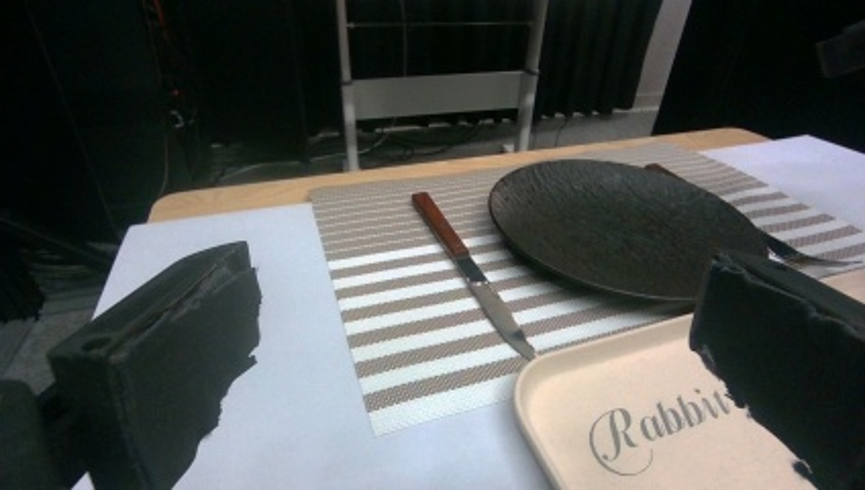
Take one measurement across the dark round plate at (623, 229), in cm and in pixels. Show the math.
Actual size ≈ 17.7 cm
Edge pixels: (491, 202), (721, 248)
Size in pixels = √((721 − 491)² + (248 − 202)²) = 235 px
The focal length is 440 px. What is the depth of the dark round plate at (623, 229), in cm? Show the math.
Distance = focal length × actual size ÷ size in pixels = 440 × 17.7 ÷ 235 = 33.1 cm
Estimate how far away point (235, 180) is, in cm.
177.7
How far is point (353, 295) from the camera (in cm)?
29.6
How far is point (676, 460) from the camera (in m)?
0.203
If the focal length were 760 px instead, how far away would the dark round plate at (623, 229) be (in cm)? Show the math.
Distance = focal length × actual size ÷ size in pixels = 760 × 17.7 ÷ 235 = 57.2 cm
